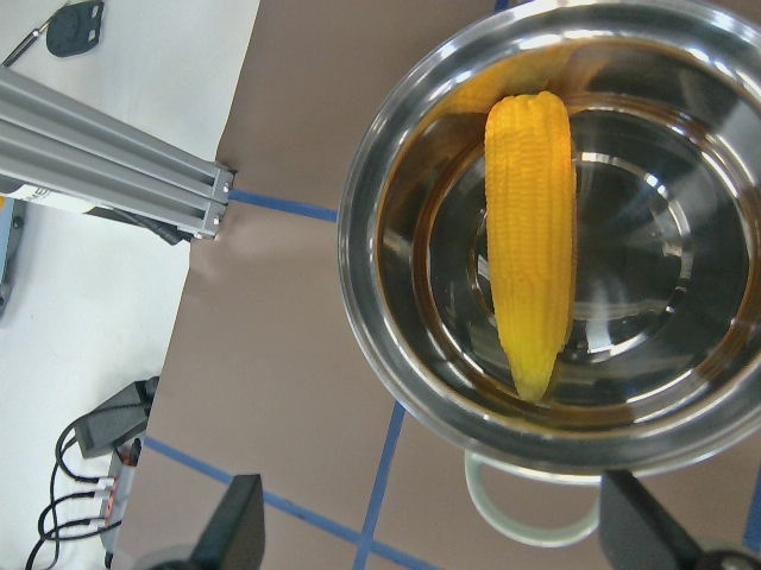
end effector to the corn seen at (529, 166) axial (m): 0.159
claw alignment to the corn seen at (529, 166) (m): right: 0.069 / up: 0.109
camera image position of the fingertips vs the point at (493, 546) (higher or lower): higher
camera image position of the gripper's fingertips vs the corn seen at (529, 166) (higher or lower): lower
